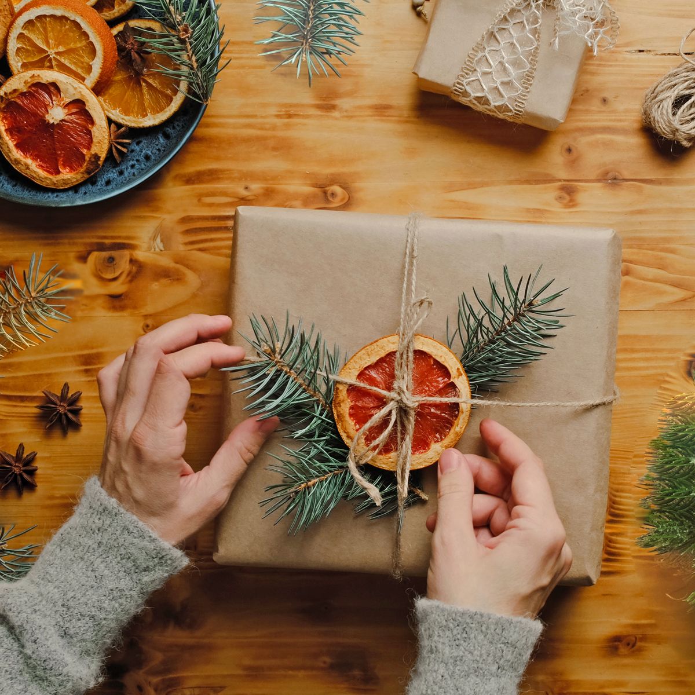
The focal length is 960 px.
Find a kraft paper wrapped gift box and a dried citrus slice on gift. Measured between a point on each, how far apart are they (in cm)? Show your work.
Kraft paper wrapped gift box: pixel (368, 310), depth ≈ 65.0 cm
Dried citrus slice on gift: pixel (424, 383), depth ≈ 61.3 cm
Gap across the image ≈ 6.0 cm
Depth gap = 65.0 - 61.3 = 3.7 cm
Total distance = sqrt(gap across the image^2 + depth gap^2) = sqrt(6.0^2 + 3.7^2) = 7.0 cm
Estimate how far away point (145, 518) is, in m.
0.625
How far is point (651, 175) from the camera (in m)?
0.723
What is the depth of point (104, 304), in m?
0.731
